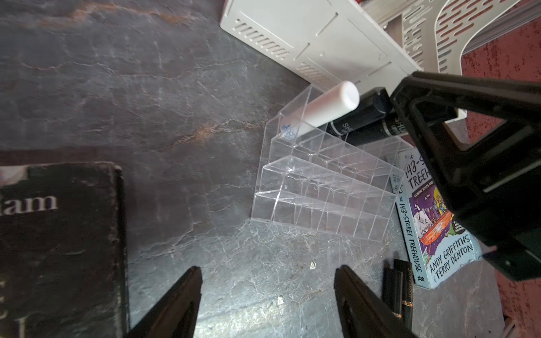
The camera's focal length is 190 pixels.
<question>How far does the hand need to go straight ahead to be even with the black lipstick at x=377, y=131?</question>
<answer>83 mm.</answer>
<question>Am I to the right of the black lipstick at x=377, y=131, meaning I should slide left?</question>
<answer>Nope.</answer>
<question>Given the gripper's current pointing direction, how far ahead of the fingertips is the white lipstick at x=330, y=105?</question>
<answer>66 mm.</answer>
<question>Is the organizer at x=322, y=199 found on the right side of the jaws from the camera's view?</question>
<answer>Yep.</answer>
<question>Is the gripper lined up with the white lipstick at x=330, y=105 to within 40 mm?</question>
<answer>Nope.</answer>
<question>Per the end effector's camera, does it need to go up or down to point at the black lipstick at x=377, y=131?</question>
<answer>Up.</answer>
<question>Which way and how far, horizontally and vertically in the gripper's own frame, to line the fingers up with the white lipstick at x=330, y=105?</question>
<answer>41 mm right and 66 mm up.</answer>
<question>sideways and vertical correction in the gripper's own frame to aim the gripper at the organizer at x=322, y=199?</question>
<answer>63 mm right and 43 mm down.</answer>
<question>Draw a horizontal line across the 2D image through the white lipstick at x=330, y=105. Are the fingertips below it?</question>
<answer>Yep.</answer>
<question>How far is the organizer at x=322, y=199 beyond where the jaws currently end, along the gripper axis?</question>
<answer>120 mm.</answer>
